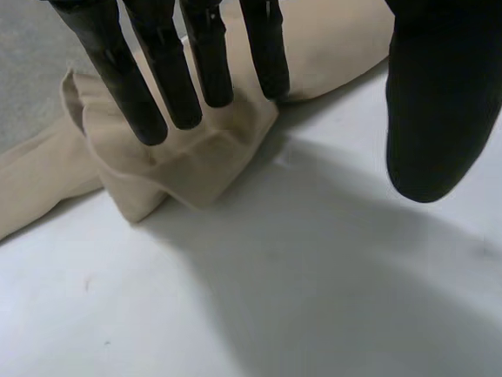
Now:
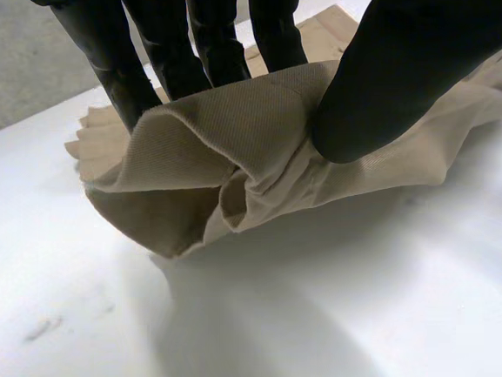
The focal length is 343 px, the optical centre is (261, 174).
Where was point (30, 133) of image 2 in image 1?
out of view
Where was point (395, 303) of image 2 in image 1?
out of view
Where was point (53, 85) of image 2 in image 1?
out of view
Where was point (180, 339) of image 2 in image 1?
out of view
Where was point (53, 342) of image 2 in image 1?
out of view
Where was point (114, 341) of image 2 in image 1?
out of view
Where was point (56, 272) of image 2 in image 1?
out of view
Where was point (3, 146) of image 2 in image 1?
out of view
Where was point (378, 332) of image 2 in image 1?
out of view
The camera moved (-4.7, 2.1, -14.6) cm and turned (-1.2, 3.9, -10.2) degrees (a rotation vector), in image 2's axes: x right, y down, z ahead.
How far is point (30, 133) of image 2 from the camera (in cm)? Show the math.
In image 1: out of view, so can't triangulate
Estimated depth ~ 58.5 cm
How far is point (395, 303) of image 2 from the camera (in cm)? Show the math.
In image 1: out of view, so can't triangulate
Estimated depth ~ 19.0 cm
